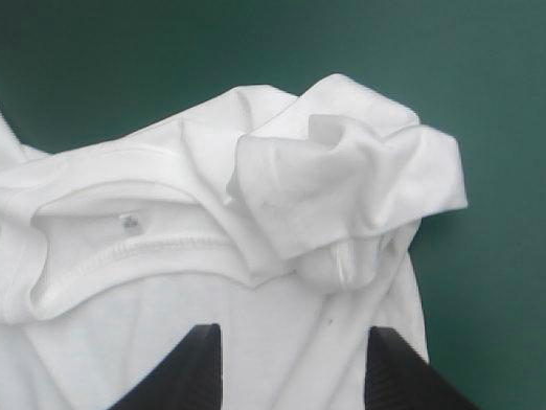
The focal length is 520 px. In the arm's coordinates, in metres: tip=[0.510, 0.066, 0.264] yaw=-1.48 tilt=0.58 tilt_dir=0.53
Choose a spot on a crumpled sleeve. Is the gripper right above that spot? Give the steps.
Crumpled sleeve: at (351, 178)
Going straight down, the gripper lands at: (371, 333)
Gap right in the image: about -0.002 m
Gap up in the image: about 0.075 m
Image right, in the arm's axes = (cos(yaw), sin(yaw)) = (cos(-1.48), sin(-1.48)) = (0.091, -0.996)
Image up, in the arm's axes = (-sin(yaw), cos(yaw)) = (0.996, 0.091)
Move = gap right * image right + gap up * image up = -0.002 * (0.091, -0.996) + 0.075 * (0.996, 0.091) = (0.075, 0.009) m
Goal = tip + move = (0.510, 0.066) + (0.075, 0.009) = (0.585, 0.075) m
Distance to move = sqrt(0.075^2 + 0.009^2) = 0.076 m
Lined up (within 0.02 m)? 0.076 >= 0.02, so no
